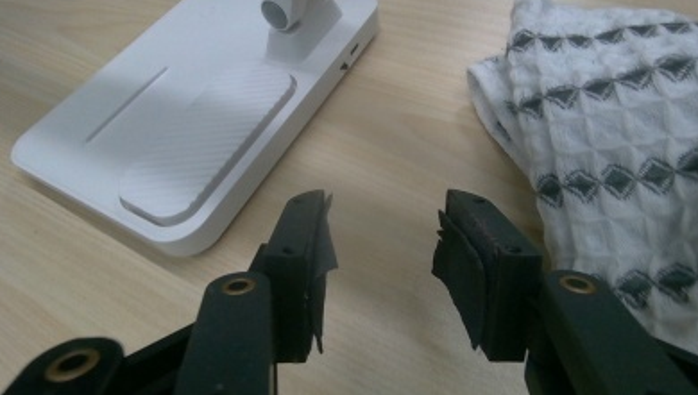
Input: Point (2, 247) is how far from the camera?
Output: 17.1 cm
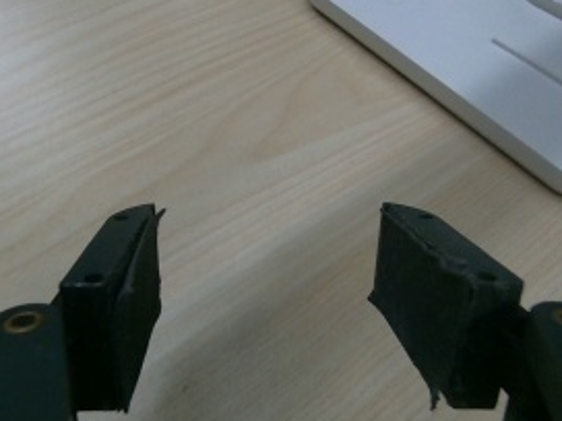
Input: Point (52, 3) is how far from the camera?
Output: 21.9 cm
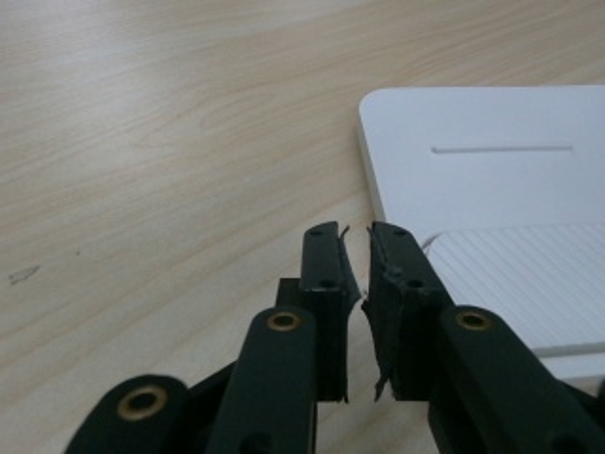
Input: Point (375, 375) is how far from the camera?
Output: 11.2 cm
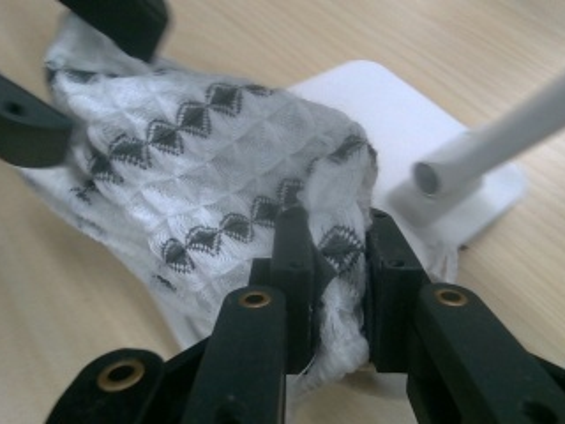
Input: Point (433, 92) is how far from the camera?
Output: 23.5 cm
